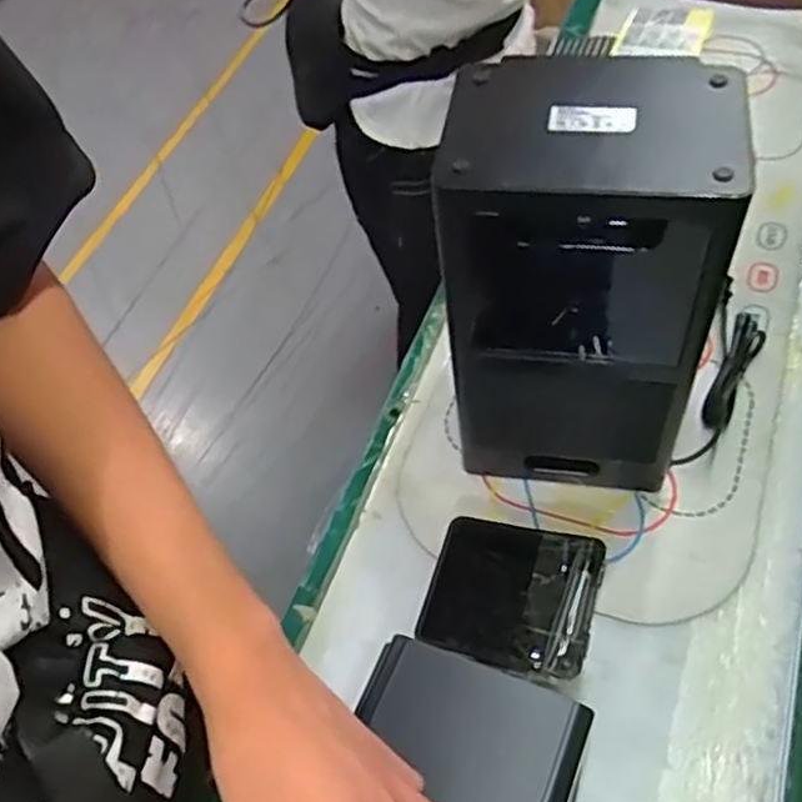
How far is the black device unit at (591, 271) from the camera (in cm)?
64.6
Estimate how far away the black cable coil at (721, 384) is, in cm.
79.6
